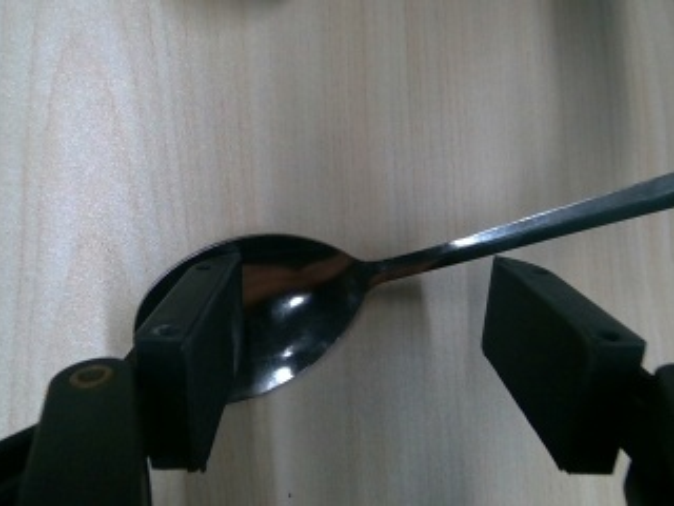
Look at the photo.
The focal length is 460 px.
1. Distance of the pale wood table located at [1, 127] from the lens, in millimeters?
About 95 mm
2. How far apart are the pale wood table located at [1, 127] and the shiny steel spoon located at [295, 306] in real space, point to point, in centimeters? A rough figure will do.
About 7 cm
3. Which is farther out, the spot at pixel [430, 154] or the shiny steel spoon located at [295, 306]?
The spot at pixel [430, 154]
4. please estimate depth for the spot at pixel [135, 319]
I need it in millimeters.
About 101 mm
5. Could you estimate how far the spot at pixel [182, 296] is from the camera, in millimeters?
About 74 mm
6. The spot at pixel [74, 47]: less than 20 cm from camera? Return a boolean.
True
